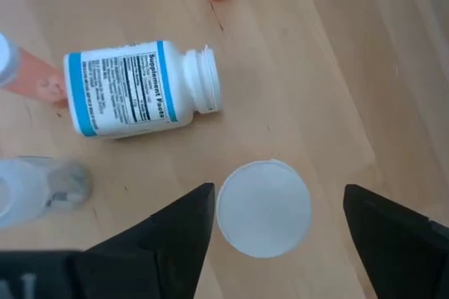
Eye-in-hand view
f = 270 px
In the image from the wrist camera, what shift lines the gripper up on the white bottle near (140, 85)? Answer: left: 7.3 cm and up: 3.6 cm
State the lateral offset of the pink bottle near (24, 75) with respect to the gripper tips. Answer: left: 12.4 cm
How far forward of the tool tip is the white bottle near (140, 85), along the tool axis? Answer: 5.6 cm
Which way in the onboard image, up or down, gets the tool pointing at the pink bottle near (24, 75)? Answer: up
